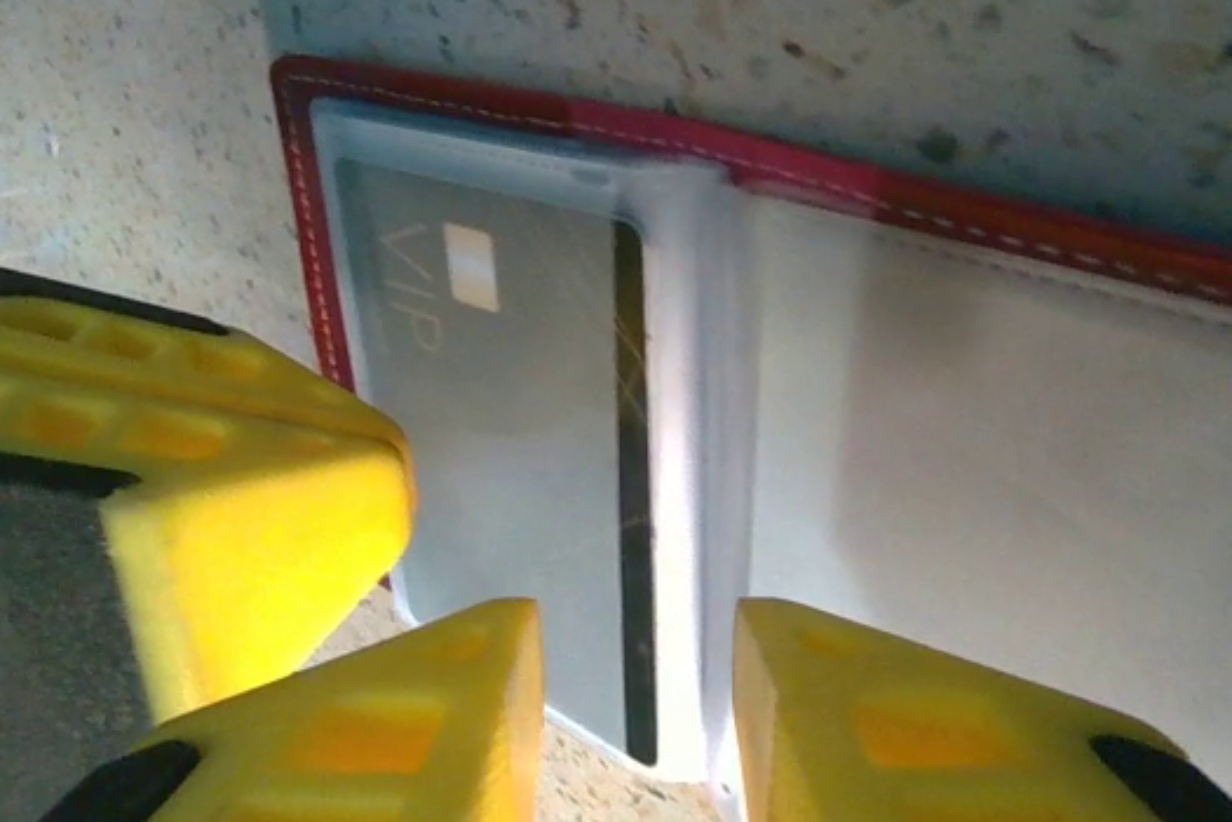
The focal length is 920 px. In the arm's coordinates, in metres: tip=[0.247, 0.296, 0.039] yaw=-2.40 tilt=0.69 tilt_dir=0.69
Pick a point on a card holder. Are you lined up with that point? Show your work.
Card holder: pixel (1045, 445)
Spot straight below the gripper: (765, 525)
Error right in the image ≈ 0.028 m
Error up in the image ≈ 0.022 m
Image right, in the arm's axes = (cos(yaw), sin(yaw)) = (cos(-2.40), sin(-2.40)) = (-0.737, -0.675)
Image up, in the arm's axes = (-sin(yaw), cos(yaw)) = (0.675, -0.737)
Move = error right · image right + error up · image up = 0.028 · (-0.737, -0.675) + 0.022 · (0.675, -0.737) = (-0.006, -0.035) m
New position = tip + move = (0.247, 0.296) + (-0.006, -0.035) = (0.241, 0.261) m
Distance to move = √((-0.006)² + (-0.035)²) = 0.036 m
Lined up (within 0.02 m)? 0.036 ≥ 0.02, so no
